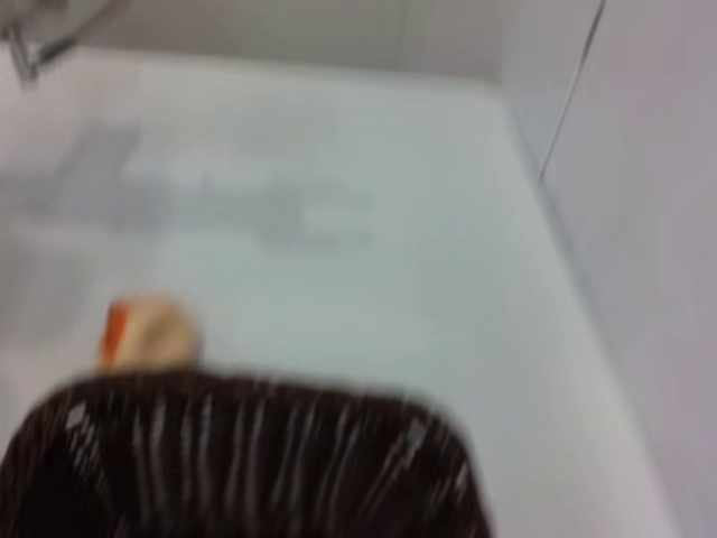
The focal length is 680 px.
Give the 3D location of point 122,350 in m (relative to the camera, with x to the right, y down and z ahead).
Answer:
(-0.144, 0.047, 0.403)

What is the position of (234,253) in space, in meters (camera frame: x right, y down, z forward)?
(-0.102, -0.013, 0.529)

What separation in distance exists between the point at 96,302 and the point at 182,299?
0.189 ft

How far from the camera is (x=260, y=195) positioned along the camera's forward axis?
0.586m

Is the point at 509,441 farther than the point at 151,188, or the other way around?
the point at 151,188

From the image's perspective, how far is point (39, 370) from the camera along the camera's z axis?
1.424 feet

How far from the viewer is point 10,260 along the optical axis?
0.500m

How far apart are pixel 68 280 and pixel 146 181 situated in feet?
0.417

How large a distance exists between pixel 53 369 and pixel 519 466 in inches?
11.81

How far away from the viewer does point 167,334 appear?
1.390ft

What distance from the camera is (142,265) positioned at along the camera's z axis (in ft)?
1.676

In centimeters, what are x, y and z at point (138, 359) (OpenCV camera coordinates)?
(-13.5, 5.2, 40.4)

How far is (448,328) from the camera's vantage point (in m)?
0.498

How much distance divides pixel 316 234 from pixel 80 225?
184 millimetres

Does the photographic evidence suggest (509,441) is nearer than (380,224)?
Yes

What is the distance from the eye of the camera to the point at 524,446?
433 mm

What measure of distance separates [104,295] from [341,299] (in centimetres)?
16.8

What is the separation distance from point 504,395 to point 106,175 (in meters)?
0.378

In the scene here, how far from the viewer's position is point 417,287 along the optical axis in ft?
1.724

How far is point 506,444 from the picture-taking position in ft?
1.420
